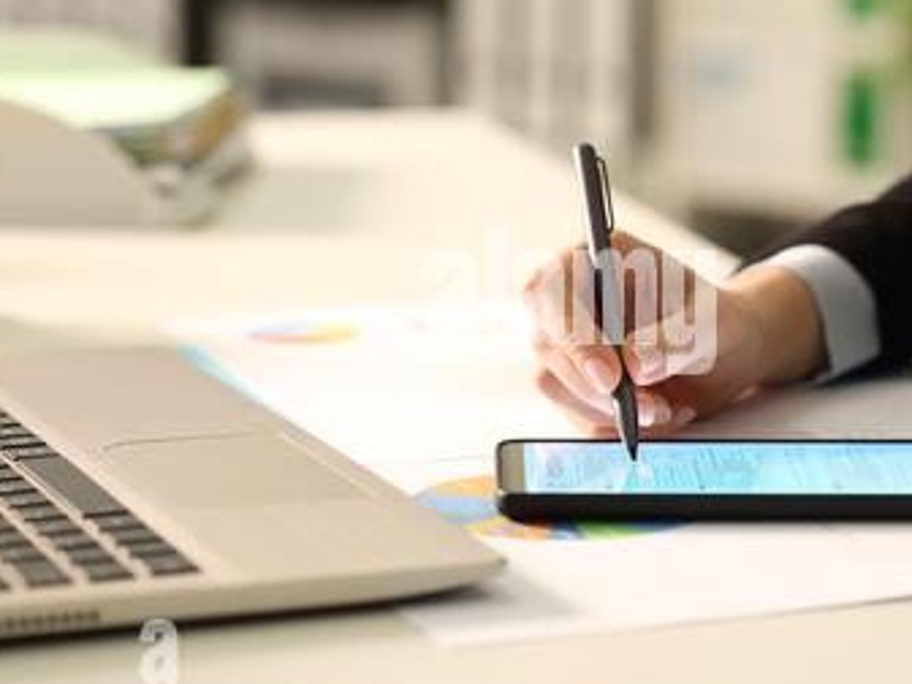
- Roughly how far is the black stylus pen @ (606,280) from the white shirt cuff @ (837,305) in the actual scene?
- 5.6 inches
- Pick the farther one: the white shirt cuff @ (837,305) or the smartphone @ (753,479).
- the white shirt cuff
